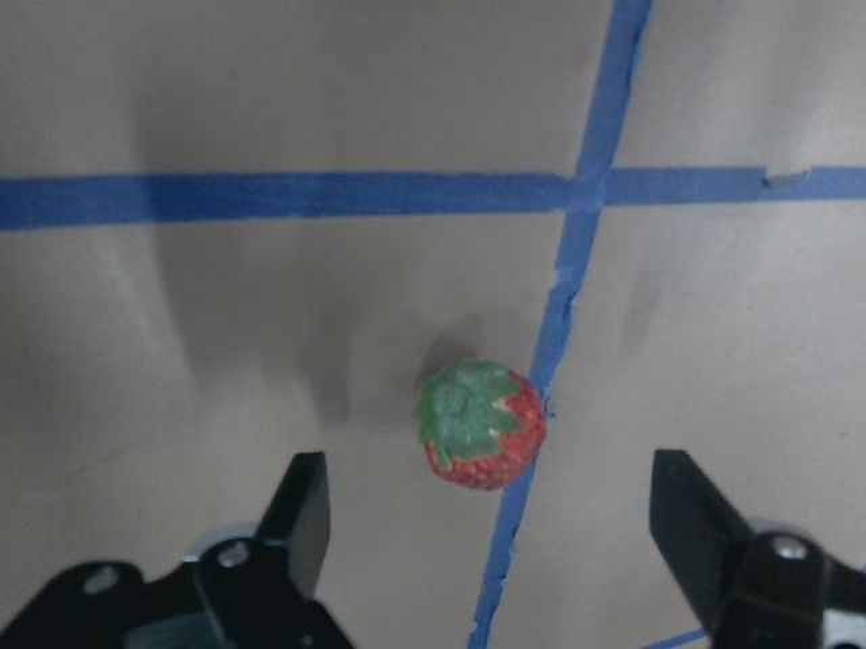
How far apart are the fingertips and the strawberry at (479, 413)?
about 2.3 centimeters
